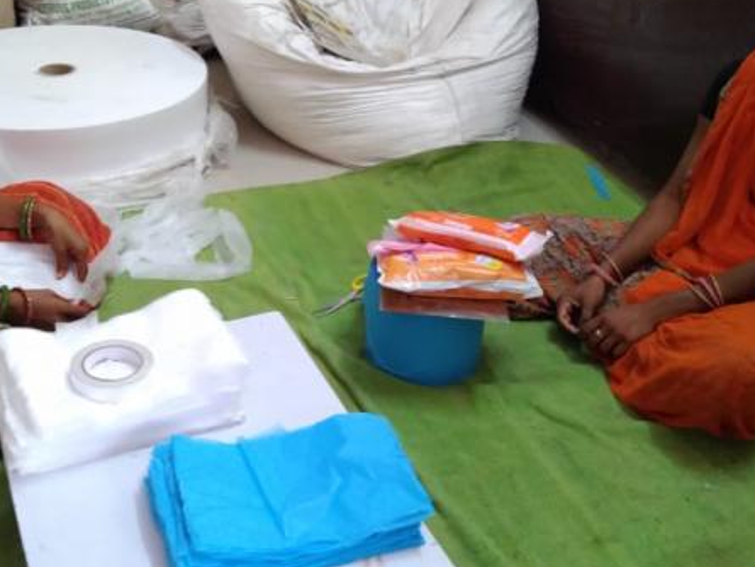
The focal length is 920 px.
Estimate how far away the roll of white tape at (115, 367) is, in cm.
123.1
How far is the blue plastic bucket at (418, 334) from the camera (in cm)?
170.1
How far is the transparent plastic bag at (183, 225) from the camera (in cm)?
211.1
